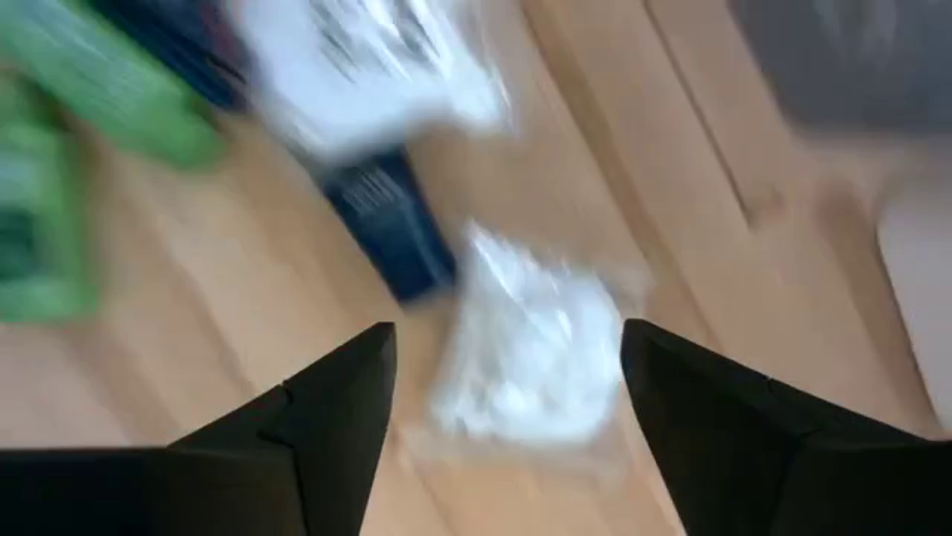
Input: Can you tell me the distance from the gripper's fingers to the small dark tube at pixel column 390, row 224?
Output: 9.5 cm, roughly.
